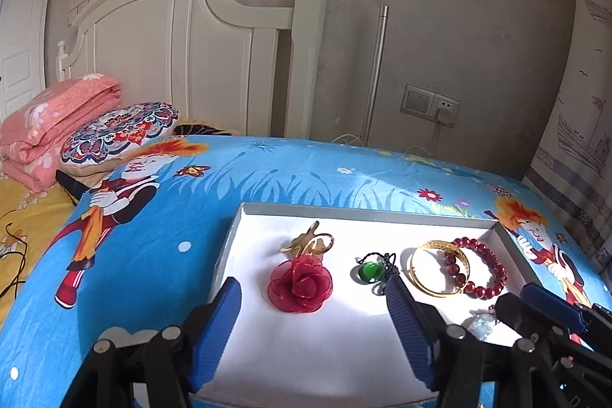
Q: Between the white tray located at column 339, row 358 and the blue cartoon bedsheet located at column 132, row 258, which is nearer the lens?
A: the white tray
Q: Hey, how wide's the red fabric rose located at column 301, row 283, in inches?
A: 1.8 in
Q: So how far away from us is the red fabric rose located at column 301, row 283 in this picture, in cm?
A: 17.3 cm
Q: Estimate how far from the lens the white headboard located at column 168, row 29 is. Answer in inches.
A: 24.5 in
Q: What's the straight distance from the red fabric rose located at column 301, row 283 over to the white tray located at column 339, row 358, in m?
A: 0.058 m
